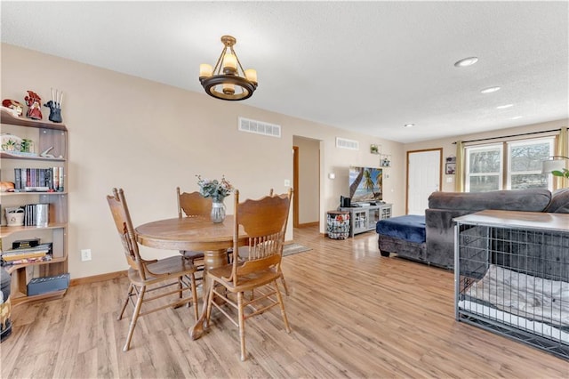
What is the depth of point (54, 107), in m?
2.307
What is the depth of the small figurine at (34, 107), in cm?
220.7
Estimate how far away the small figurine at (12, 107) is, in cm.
209.2
